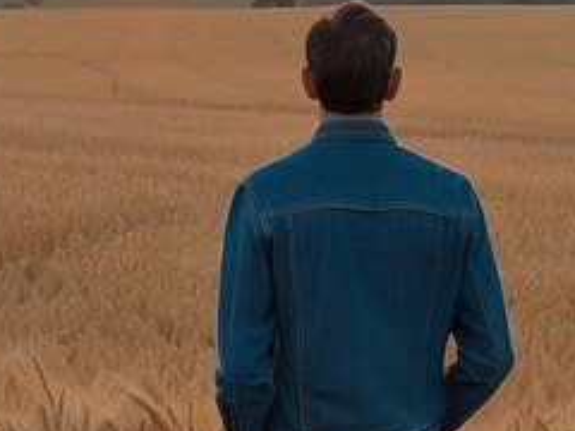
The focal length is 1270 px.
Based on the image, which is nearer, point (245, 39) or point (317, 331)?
point (317, 331)

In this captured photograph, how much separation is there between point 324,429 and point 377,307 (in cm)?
24

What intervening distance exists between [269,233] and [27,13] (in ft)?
168

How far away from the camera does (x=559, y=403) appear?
2.96 meters

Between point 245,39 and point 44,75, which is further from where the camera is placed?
point 245,39

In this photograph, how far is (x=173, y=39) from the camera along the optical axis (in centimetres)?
3753

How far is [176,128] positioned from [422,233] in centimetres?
1412

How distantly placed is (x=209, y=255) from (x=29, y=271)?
0.93 metres

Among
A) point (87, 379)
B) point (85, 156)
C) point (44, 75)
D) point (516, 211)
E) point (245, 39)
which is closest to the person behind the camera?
point (87, 379)

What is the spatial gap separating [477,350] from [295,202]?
0.47 meters

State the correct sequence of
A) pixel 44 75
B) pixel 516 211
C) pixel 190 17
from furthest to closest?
pixel 190 17
pixel 44 75
pixel 516 211

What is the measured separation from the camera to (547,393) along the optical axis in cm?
332

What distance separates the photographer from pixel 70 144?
46.0 ft

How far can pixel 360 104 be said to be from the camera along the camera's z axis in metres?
2.20

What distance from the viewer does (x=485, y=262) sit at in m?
2.33

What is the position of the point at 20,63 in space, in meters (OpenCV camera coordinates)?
(-6.15, -3.51, 29.96)

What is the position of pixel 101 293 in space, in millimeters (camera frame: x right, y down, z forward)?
(-830, 350, 5782)

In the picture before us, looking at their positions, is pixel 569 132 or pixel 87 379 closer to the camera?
pixel 87 379

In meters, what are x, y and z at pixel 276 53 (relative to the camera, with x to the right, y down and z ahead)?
(-0.26, -4.09, 32.43)

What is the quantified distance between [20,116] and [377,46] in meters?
15.6

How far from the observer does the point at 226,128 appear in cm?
1635

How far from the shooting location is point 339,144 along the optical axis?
7.29 ft

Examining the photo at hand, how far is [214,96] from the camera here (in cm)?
2193
